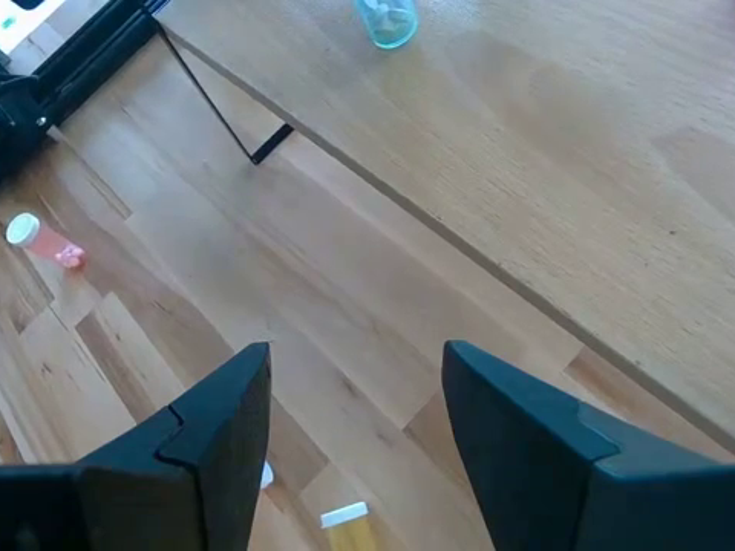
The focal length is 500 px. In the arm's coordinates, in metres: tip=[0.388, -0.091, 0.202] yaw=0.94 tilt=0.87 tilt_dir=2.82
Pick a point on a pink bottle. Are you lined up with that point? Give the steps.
Pink bottle: pixel (29, 234)
Spot straight below the gripper: (459, 457)
Offset right in the picture ≈ -0.297 m
Offset up in the picture ≈ 0.164 m
Picture right, in the arm's axes = (cos(yaw), sin(yaw)) = (cos(0.94), sin(0.94)) = (0.590, 0.808)
Picture up, in the arm's axes = (-sin(yaw), cos(yaw)) = (-0.808, 0.590)
Move = offset right · picture right + offset up · picture up = -0.297 · (0.590, 0.808) + 0.164 · (-0.808, 0.590) = (-0.308, -0.143) m
New position = tip + move = (0.388, -0.091) + (-0.308, -0.143) = (0.080, -0.234) m
Length of the move = √((-0.308)² + (-0.143)²) = 0.340 m
Lined up (within 0.02 m)? 0.340 ≥ 0.02, so no
